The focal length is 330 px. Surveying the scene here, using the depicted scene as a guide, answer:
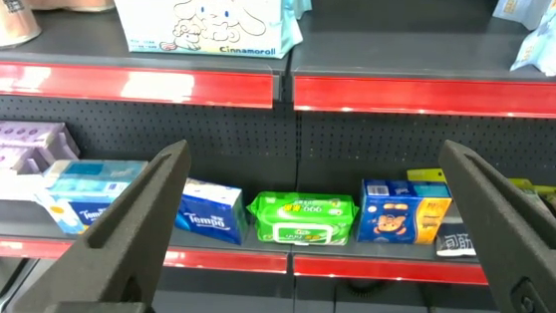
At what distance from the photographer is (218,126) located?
757 millimetres

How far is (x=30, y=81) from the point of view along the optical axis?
41.6 centimetres

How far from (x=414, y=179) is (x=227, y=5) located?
22.50 inches

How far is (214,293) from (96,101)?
0.603m

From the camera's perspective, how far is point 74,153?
0.832 metres

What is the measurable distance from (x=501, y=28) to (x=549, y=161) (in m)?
0.449

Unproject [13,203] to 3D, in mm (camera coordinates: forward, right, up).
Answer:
(768, -606, -109)

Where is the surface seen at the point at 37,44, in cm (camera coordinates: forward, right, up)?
(44.0, -31.3, 14.6)

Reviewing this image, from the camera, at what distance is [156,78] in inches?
15.54

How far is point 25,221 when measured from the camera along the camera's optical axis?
0.717 metres

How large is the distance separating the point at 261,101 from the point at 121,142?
55.9 cm

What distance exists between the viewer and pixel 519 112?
1.228 feet

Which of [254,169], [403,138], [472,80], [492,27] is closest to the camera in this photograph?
[472,80]

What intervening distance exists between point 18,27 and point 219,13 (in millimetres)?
279

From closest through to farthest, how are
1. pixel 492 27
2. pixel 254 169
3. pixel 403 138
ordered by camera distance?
pixel 492 27
pixel 403 138
pixel 254 169

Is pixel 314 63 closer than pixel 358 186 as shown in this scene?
Yes

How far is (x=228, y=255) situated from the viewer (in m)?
0.639

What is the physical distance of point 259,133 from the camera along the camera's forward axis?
2.483 feet

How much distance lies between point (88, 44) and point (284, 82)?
0.856 ft

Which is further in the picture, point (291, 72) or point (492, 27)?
point (492, 27)

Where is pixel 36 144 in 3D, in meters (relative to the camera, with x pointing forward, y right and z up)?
(0.748, -0.538, 0.027)

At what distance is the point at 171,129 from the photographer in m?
0.776

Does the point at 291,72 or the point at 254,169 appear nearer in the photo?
the point at 291,72
